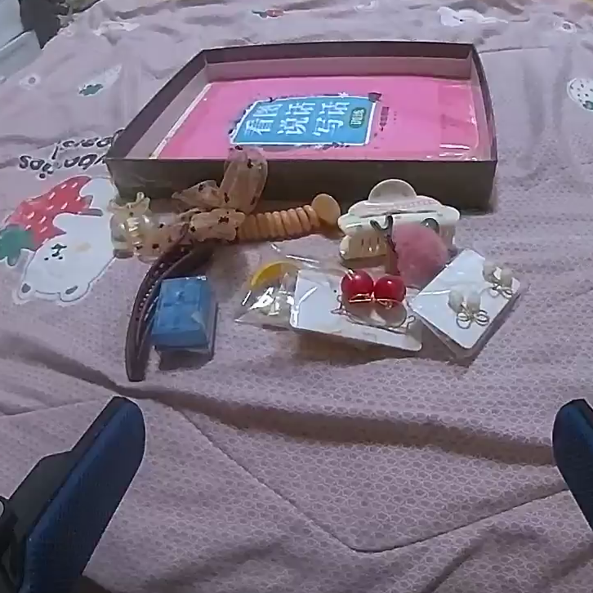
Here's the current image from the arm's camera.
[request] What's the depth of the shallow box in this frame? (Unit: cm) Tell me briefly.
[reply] Estimated at 35.0 cm.
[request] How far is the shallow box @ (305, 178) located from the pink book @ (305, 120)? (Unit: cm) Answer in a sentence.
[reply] It comes to 11.8 cm.
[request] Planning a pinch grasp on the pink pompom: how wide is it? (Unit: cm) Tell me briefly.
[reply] Best guess: 3.1 cm.
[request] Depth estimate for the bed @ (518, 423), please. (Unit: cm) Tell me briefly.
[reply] Looks like 22.1 cm.
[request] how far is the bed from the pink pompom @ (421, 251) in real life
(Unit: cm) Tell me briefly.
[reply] Just about 11.0 cm.
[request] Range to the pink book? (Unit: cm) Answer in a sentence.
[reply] That's 44.4 cm.
